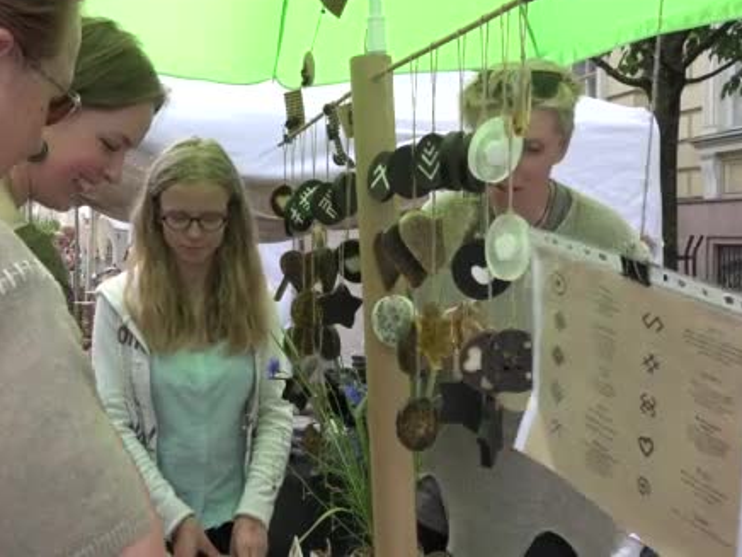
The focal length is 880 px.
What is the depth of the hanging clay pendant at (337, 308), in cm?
138.7
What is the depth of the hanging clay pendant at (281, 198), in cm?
177.7
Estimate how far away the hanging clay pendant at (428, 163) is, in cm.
95.0
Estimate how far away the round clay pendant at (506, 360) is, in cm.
91.8
